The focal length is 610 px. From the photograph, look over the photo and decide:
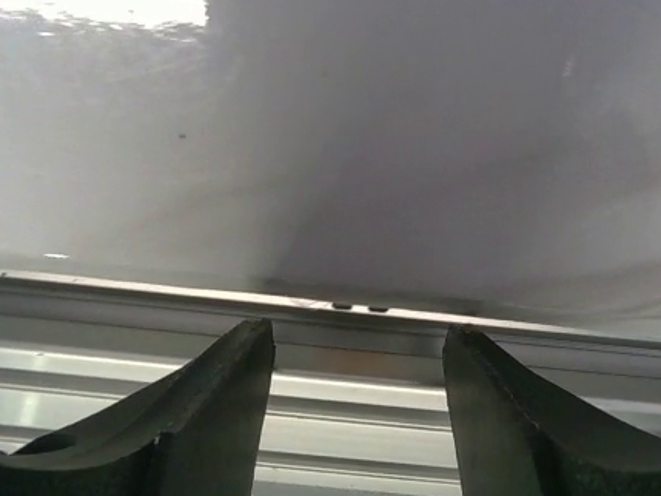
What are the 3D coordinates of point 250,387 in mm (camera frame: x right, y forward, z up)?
(-16, 123, -28)

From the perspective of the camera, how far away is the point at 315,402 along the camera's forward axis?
0.162 metres

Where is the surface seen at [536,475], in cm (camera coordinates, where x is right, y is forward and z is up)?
(2.5, 7.1, -2.8)

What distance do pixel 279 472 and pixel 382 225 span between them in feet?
0.342

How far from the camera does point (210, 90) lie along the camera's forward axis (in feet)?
0.332

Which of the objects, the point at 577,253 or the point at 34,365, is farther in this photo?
the point at 34,365

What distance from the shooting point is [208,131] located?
0.349ft

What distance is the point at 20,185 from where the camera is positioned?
0.119 metres

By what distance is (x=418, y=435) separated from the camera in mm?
167

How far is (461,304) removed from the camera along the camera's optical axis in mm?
132

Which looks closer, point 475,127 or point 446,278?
point 475,127

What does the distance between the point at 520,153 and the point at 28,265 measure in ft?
0.348

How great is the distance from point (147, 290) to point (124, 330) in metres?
0.014

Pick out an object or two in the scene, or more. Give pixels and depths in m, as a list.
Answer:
- metal rail [336, 367]: 0.154 m

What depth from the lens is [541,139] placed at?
0.101 meters

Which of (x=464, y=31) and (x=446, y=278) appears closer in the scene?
(x=464, y=31)

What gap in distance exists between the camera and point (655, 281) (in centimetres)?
12.1

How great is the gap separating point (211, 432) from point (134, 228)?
4.9 centimetres
